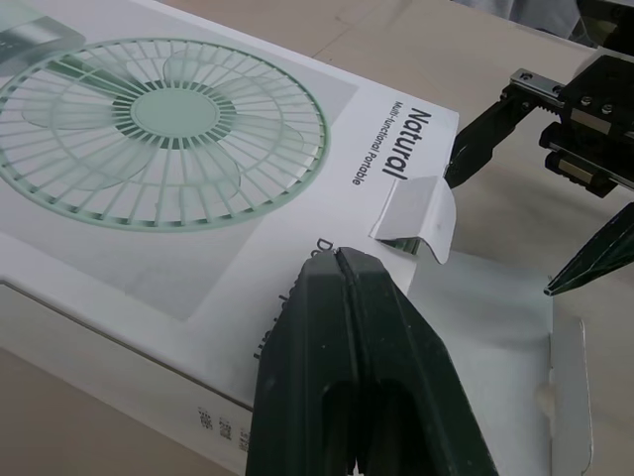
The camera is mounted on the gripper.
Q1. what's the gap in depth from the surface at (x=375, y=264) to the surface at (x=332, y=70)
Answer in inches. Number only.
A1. 3.3

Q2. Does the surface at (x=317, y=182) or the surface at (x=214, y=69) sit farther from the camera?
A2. surface at (x=214, y=69)

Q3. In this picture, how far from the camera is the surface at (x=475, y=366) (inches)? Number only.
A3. 7.2

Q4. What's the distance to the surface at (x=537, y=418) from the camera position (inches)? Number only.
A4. 6.7

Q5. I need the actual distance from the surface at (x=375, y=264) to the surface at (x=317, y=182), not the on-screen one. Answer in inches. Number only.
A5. 1.7

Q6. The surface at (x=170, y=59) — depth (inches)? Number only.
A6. 6.2

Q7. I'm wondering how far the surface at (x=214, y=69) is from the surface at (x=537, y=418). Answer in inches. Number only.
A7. 8.1

